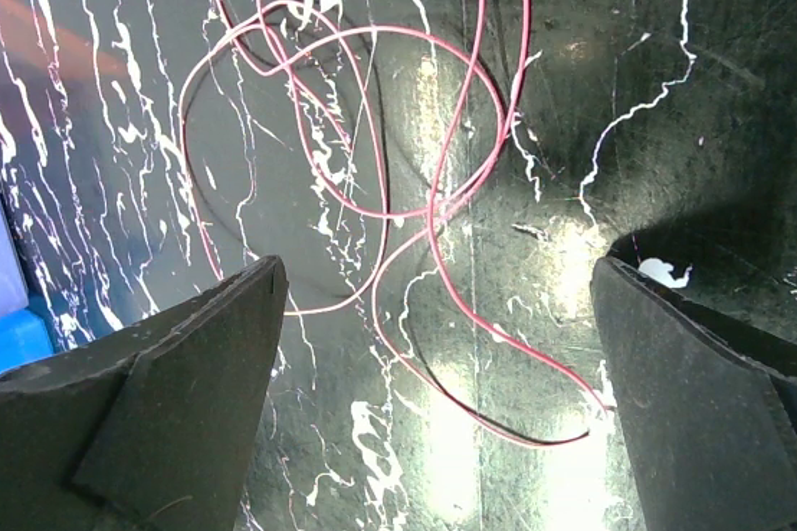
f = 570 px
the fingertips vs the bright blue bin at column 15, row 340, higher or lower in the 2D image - Higher.
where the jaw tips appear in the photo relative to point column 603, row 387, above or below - Above.
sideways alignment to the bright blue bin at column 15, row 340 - 31.2 cm to the left.
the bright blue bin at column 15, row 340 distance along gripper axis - 10.2 cm.
